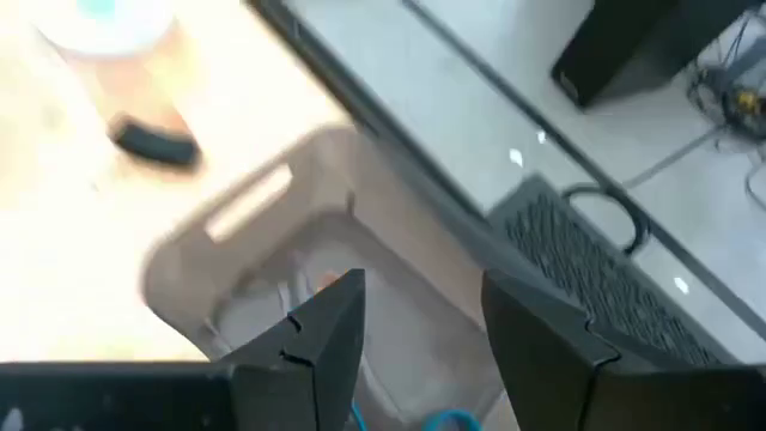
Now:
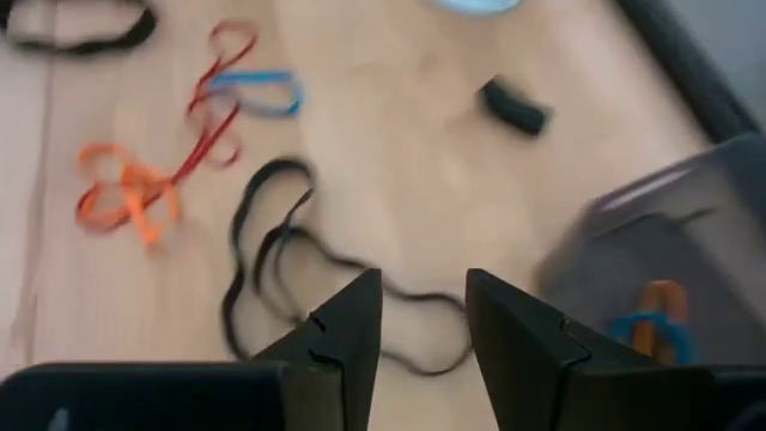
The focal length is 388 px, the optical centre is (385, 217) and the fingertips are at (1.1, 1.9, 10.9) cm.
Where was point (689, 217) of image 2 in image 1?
[350, 204]
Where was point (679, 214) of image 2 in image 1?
[341, 203]
